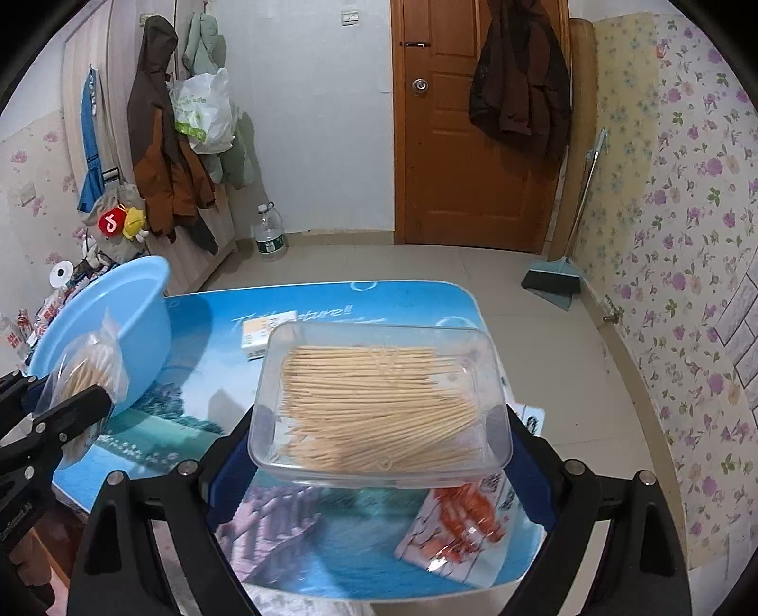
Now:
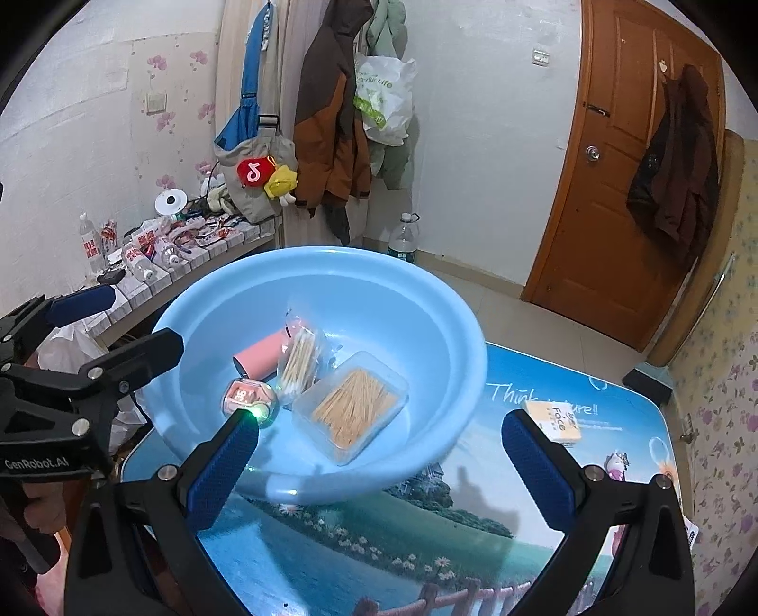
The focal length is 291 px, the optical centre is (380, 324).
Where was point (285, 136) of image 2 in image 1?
[129, 182]
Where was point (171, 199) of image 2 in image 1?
[60, 272]
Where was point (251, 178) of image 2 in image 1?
[110, 229]
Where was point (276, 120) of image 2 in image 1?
[117, 171]
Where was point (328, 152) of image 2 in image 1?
[165, 181]
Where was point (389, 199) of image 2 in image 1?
[244, 198]
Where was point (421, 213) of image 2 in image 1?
[274, 200]
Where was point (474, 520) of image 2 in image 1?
[196, 422]
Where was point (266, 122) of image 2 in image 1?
[109, 176]
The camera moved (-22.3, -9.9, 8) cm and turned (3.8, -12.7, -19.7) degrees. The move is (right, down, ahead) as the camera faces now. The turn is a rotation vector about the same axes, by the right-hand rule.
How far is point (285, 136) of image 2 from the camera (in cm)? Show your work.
Same point in image 1: (129, 182)
Lens distortion: too large to triangulate
Depth ≈ 80.7 cm
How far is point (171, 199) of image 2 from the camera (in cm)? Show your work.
Same point in image 1: (60, 272)
Lens distortion: too large to triangulate
Depth ≈ 84.9 cm
